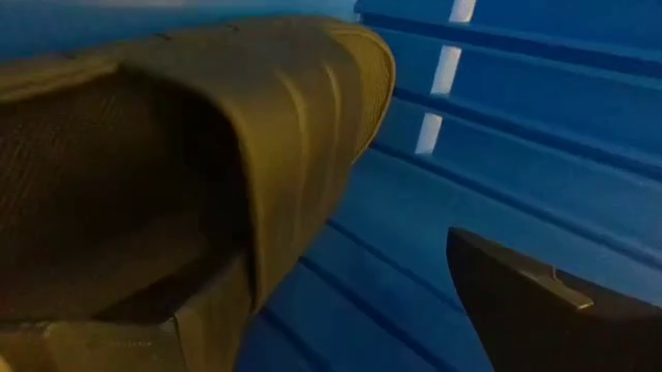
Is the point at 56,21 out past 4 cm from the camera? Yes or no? yes
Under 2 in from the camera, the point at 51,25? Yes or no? no
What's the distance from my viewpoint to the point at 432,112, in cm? Around 15.8 cm.
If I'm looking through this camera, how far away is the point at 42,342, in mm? Maybe 34 mm.
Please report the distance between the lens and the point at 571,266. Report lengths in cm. It's about 13.8 cm away.
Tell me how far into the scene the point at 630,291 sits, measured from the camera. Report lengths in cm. It's 12.7 cm away.
